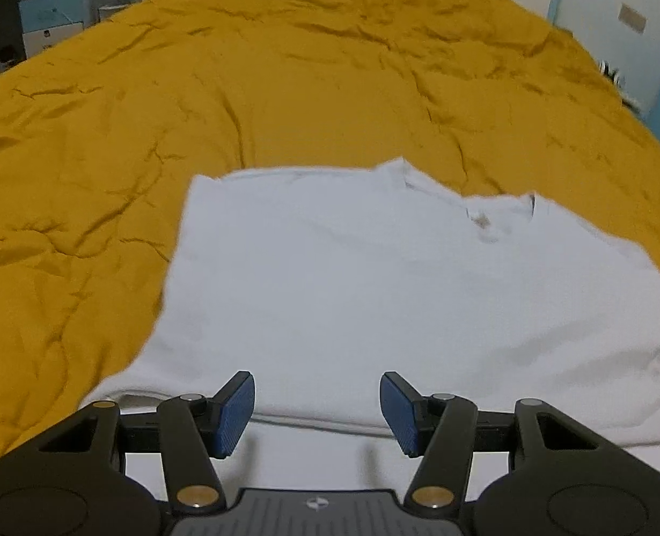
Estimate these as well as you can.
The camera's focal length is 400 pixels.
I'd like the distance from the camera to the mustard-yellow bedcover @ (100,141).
382 mm.
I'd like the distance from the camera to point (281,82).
550 mm.
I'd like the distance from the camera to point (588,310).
296 mm.
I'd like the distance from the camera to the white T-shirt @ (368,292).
277 mm.
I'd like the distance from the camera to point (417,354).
242 mm.
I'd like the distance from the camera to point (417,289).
285 mm.
